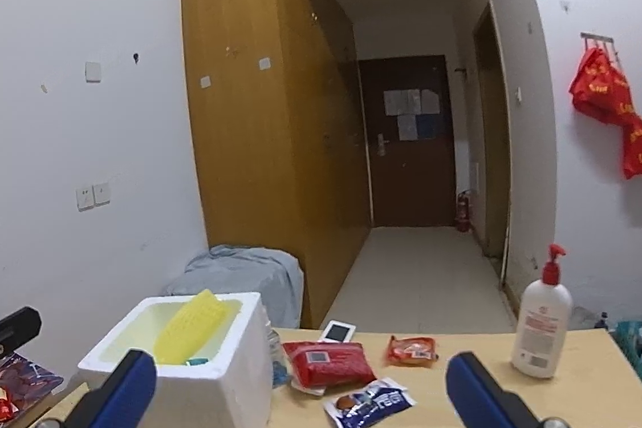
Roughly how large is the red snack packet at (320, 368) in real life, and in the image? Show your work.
Real size ≈ 11.0 cm
Endpoints: (292, 368), (370, 368)
Size in pixels = 370 − 292 = 78 px
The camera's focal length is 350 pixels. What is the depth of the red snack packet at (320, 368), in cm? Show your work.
Depth = focal length × real size / size in pixels = 350 × 11.0 / 78 = 49.4 cm
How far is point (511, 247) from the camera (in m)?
2.055
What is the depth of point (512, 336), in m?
0.521
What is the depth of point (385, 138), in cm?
385.2
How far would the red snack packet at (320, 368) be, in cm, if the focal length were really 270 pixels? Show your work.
Depth = focal length × real size / size in pixels = 270 × 11.0 / 78 = 38.1 cm
